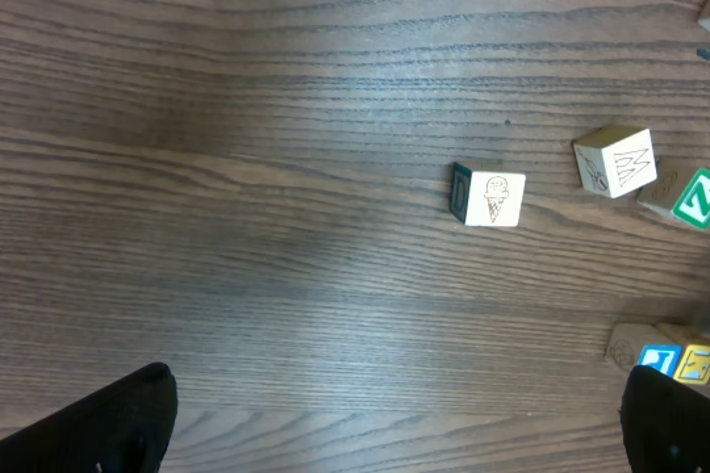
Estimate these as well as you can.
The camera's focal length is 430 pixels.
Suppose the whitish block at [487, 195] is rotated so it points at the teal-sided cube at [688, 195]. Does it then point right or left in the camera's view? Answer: right
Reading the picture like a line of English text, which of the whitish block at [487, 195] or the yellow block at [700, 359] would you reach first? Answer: the whitish block
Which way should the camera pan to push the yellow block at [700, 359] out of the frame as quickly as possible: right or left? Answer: left
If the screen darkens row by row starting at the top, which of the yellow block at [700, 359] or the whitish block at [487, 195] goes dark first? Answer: the whitish block
